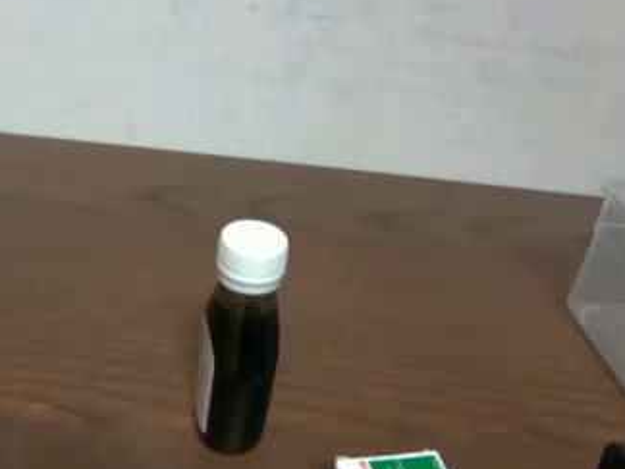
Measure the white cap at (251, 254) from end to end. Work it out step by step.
Actual size ≈ 3.2 cm
Edge pixels: (251, 220), (251, 294)
Apparent size = 294 - 220 = 74 px
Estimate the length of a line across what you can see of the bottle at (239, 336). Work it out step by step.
Actual size ≈ 3.5 cm
Edge pixels: (201, 332), (278, 341)
Apparent size = √((278 - 201)² + (341 - 332)²) = 78 px
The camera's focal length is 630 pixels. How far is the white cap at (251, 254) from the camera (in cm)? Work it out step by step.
Depth = focal length · actual size / apparent size = 630 · 3.2 / 74 = 27.2 cm
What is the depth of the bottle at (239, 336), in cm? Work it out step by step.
Depth = focal length · actual size / apparent size = 630 · 3.5 / 78 = 28.3 cm
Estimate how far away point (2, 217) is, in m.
0.469
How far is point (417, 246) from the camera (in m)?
0.520
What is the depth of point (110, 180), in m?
0.545
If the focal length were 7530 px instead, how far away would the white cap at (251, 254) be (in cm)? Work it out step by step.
Depth = focal length · actual size / apparent size = 7530 · 3.2 / 74 = 325.6 cm
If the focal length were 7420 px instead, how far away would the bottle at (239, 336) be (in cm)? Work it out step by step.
Depth = focal length · actual size / apparent size = 7420 · 3.5 / 78 = 332.9 cm
